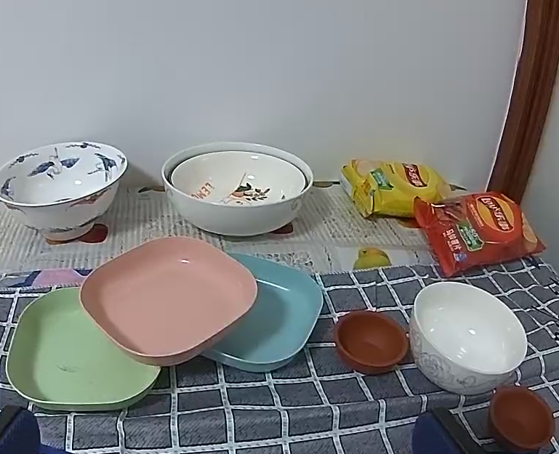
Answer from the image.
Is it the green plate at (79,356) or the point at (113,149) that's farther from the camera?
The point at (113,149).
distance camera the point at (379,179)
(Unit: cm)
63.3 centimeters.
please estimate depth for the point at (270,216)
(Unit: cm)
52.3 centimeters.
